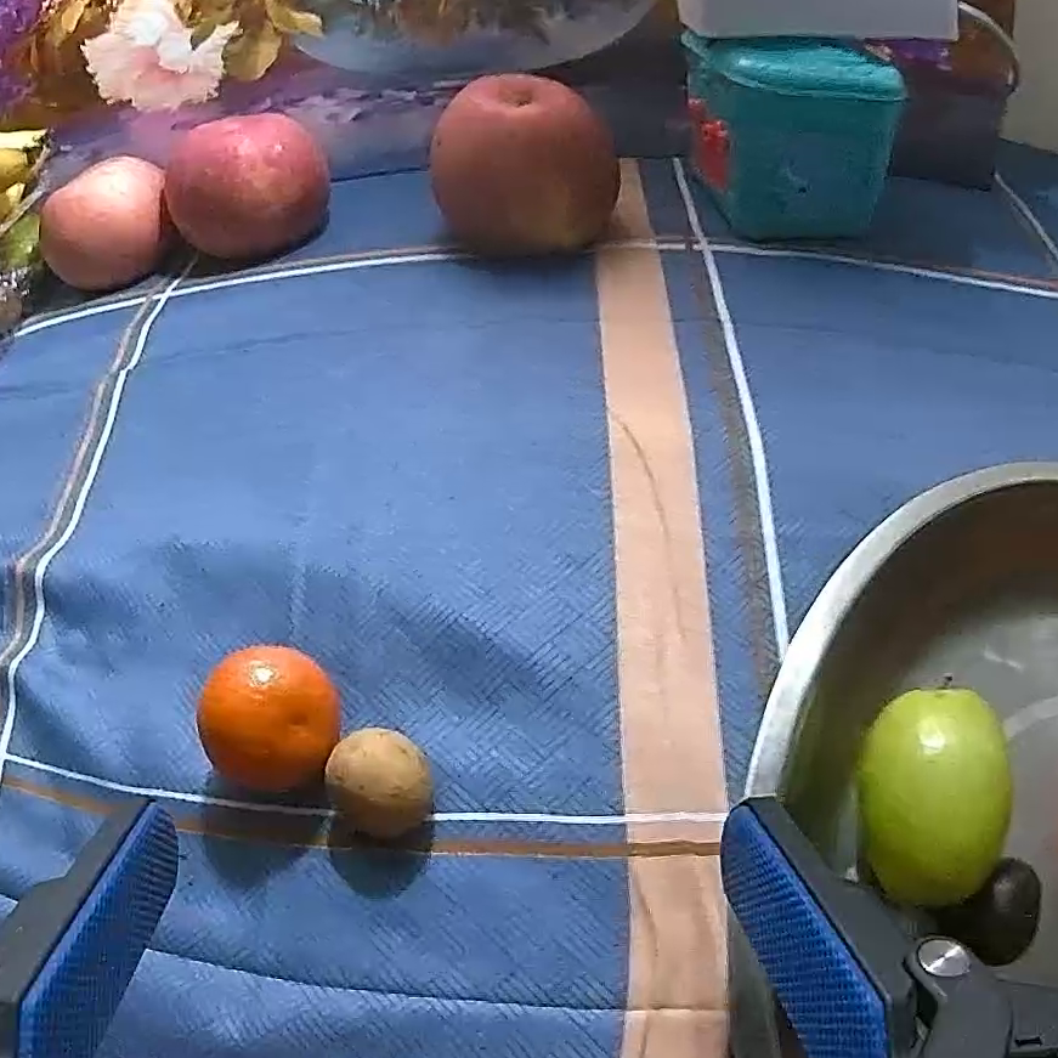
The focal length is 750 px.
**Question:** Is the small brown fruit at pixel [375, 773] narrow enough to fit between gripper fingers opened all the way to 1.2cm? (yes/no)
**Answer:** no

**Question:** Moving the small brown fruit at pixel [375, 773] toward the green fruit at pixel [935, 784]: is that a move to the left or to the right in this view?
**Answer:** right

